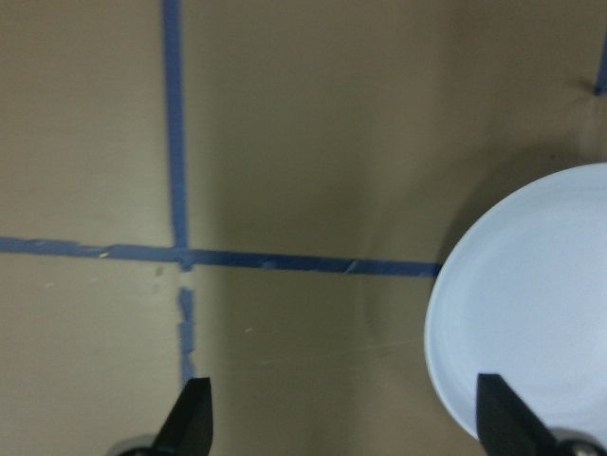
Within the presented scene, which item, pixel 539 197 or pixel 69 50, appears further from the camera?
pixel 539 197

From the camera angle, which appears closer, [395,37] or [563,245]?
[395,37]

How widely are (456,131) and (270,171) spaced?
0.368 feet

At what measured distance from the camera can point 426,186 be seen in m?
0.267

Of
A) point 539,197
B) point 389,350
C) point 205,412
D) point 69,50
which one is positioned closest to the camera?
point 205,412

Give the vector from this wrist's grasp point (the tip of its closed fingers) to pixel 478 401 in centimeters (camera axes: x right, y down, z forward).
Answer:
(4.4, -0.1, -1.5)

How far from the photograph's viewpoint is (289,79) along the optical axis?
0.817 ft

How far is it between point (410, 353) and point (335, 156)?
14.2 cm

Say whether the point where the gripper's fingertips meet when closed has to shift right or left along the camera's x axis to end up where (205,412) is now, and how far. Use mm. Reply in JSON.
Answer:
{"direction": "left", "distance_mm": 44}

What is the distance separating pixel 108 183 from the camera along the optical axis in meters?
0.261

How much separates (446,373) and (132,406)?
213 millimetres

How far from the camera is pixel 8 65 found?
24.2 cm

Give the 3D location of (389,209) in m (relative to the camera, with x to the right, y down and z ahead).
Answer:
(0.051, -0.012, 0.270)

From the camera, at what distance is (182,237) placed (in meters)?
0.271

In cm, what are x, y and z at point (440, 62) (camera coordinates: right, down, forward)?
(7.6, -9.5, 24.9)

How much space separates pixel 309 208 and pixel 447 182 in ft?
0.278

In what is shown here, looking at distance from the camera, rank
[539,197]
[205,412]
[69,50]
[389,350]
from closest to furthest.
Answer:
[205,412] → [69,50] → [539,197] → [389,350]

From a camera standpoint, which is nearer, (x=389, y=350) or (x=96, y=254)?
(x=96, y=254)

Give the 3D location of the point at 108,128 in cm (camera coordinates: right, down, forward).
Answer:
(-11.3, -5.8, 25.3)

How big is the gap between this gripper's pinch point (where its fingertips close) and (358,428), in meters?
0.174

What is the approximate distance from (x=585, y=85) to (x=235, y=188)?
21.3 cm

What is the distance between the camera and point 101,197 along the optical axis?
263mm

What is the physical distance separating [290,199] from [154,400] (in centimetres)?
16.9

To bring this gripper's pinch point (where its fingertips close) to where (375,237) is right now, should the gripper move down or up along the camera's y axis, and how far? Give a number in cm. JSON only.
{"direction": "up", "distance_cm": 5.3}

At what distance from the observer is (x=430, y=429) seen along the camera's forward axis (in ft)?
1.027

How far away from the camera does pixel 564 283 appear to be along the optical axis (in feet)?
0.931

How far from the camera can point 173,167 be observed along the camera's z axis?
0.260 meters
